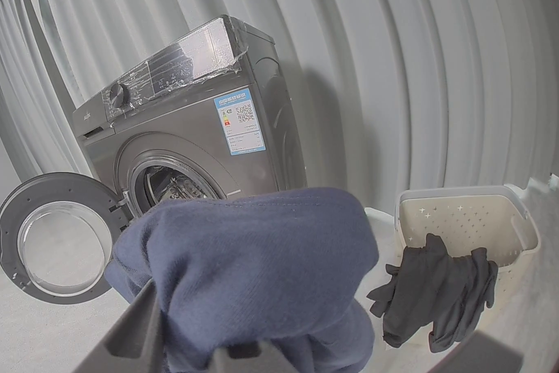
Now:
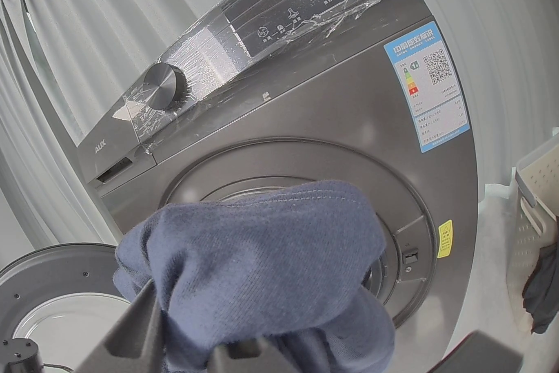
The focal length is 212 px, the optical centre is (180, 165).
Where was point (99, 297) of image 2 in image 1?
[75, 204]
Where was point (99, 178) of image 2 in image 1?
[85, 134]
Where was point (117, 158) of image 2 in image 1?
[95, 126]
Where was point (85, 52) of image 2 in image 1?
[87, 19]
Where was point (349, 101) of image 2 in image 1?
[196, 123]
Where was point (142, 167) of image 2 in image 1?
[108, 133]
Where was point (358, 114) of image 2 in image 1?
[200, 130]
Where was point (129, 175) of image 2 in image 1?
[101, 136]
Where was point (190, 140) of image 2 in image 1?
[131, 124]
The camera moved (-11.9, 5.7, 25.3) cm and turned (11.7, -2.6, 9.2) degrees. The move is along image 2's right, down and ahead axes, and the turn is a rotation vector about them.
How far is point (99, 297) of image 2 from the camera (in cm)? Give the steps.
In image 1: (75, 204)
Lens distortion: too large to triangulate
Depth ~ 32.1 cm
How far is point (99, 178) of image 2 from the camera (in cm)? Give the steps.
In image 1: (85, 134)
Lens distortion: too large to triangulate
Depth ~ 42.4 cm
